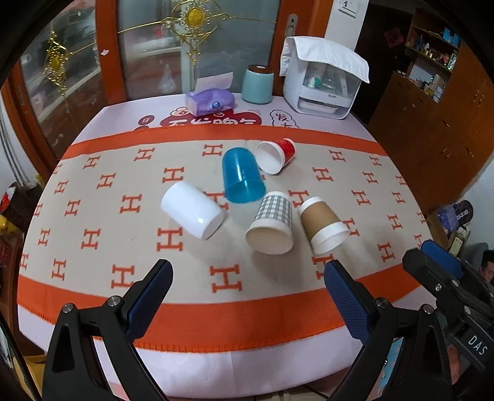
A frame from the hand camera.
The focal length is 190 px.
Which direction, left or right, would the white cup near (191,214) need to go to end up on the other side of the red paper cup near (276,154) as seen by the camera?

right

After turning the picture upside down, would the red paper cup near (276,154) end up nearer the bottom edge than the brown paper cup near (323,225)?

yes

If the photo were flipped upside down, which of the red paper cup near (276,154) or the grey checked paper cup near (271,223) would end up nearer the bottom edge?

the red paper cup

